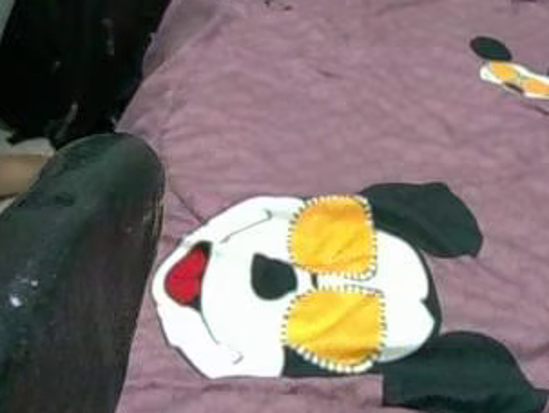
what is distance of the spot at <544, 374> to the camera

46.2 centimeters

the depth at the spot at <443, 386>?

44.2 centimeters

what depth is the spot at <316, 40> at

78.5 centimeters

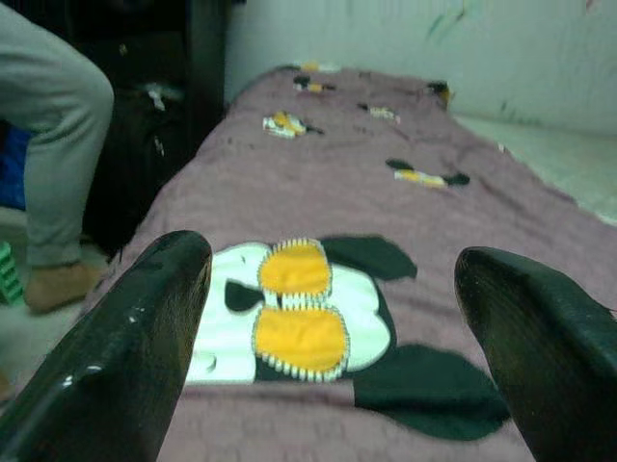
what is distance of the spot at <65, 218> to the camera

78.7 centimeters

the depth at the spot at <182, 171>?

54.9 centimeters

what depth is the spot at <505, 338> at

7.9 centimeters

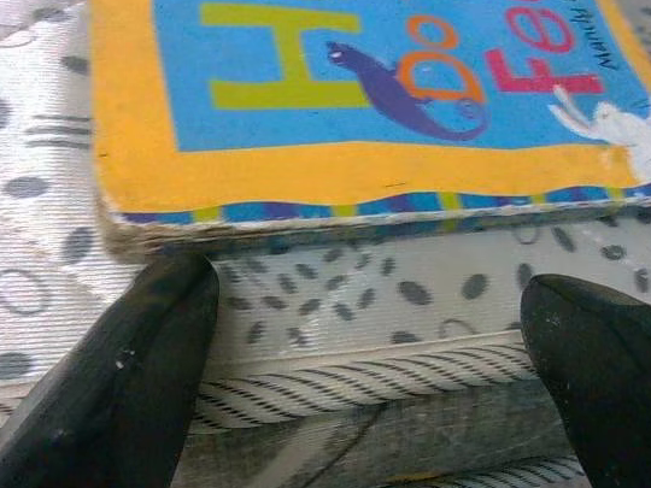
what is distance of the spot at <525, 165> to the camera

13.2 centimeters

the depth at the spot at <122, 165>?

10.2 centimeters

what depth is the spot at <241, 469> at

9.8 centimeters

